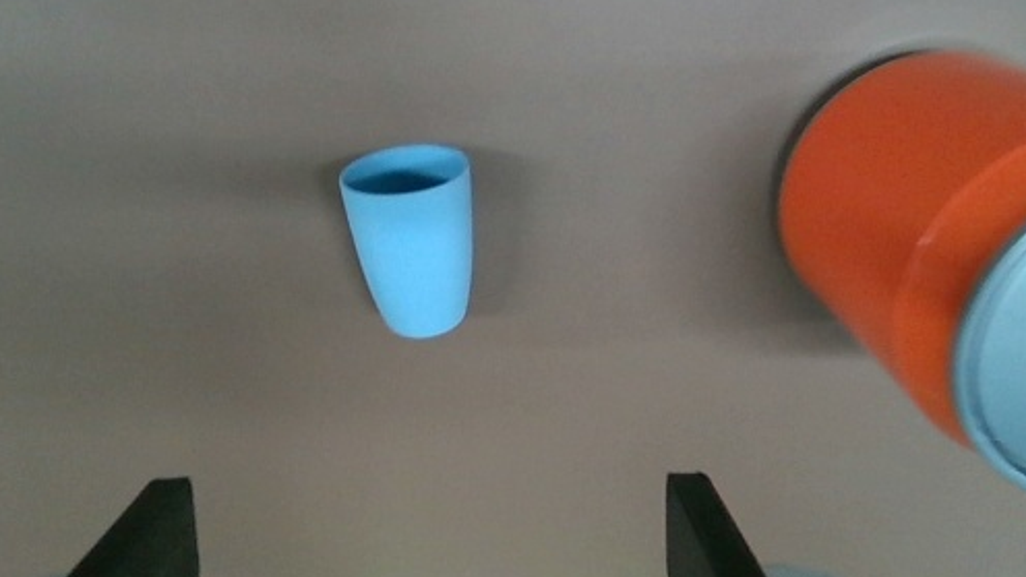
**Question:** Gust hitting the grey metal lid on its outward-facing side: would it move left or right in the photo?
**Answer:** left

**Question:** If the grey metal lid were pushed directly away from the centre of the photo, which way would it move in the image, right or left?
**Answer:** right

